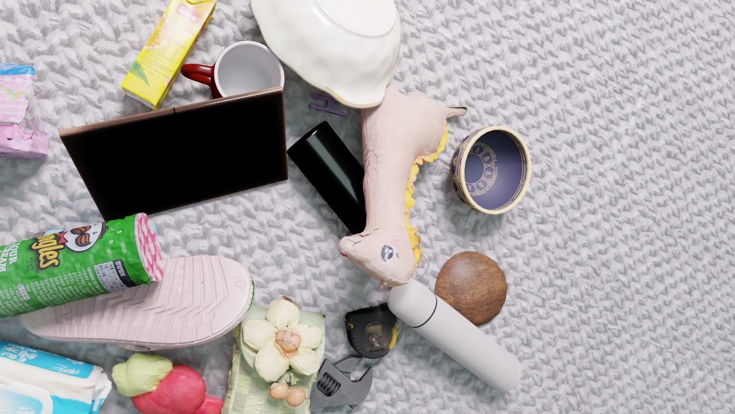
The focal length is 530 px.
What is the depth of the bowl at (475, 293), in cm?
72.6
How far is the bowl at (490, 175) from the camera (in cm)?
69.8
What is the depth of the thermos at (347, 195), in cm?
65.1
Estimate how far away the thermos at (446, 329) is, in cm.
68.9
